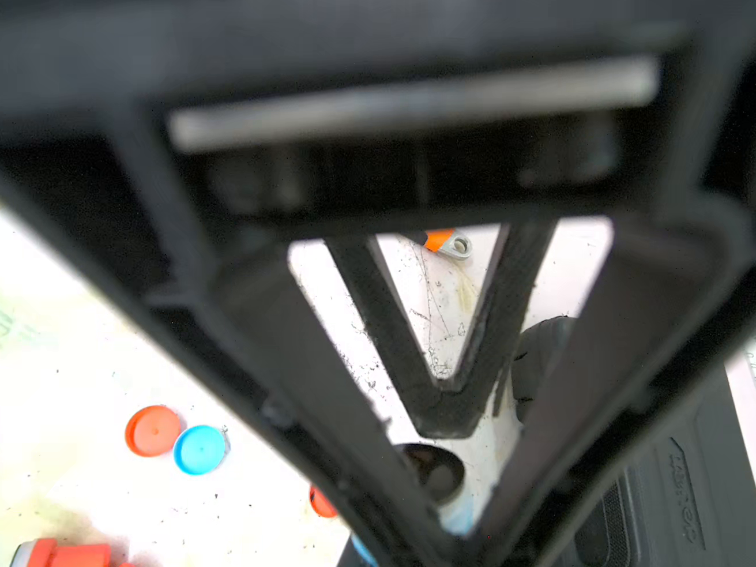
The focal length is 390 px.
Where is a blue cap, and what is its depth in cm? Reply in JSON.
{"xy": [203, 444], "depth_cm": 23.1}
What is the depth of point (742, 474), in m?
0.301
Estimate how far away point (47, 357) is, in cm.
21.8
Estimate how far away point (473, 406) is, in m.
0.102
